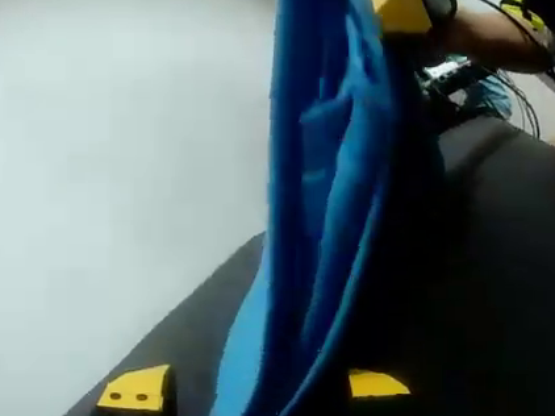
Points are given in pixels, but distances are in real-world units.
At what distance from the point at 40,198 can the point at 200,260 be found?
42.6 centimetres

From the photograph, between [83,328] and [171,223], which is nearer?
[83,328]

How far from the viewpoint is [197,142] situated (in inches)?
32.82

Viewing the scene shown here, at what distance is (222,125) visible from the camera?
95.1 cm

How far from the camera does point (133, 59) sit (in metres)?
0.78

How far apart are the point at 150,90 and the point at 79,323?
716 millimetres

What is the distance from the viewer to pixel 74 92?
0.58 meters

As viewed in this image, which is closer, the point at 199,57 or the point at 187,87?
the point at 187,87

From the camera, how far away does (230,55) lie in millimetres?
1221

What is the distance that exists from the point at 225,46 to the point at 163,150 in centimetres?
83.6

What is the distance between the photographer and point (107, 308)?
45.9 cm

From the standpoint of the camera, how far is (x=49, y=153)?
482mm

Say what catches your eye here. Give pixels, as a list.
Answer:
- dark table (520, 286)
- blue cloth (322, 179)

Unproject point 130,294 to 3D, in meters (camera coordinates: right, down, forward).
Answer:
(-0.311, 0.175, 0.510)

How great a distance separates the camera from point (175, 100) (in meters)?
0.84

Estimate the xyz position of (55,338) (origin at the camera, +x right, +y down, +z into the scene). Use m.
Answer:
(-0.416, 0.230, 0.354)

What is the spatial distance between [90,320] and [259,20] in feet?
7.09

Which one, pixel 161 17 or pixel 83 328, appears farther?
pixel 161 17
